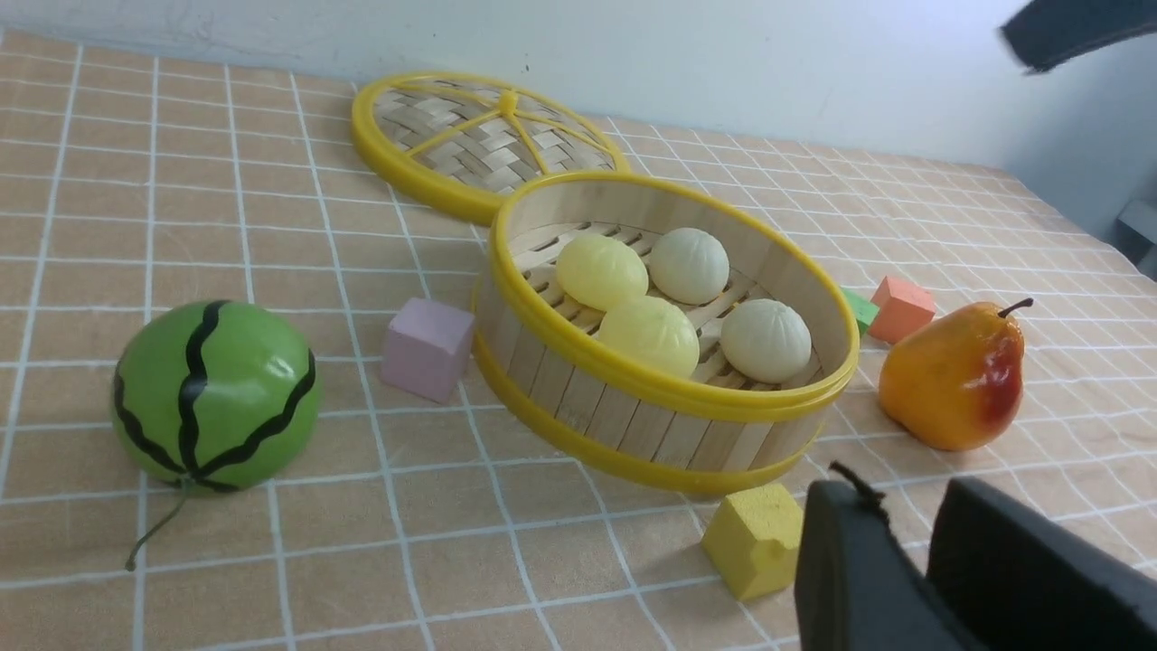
Question: 8 cm of clearance, enough for the basket seen at (705, 435)?
1. Yes
2. No
Answer: 2

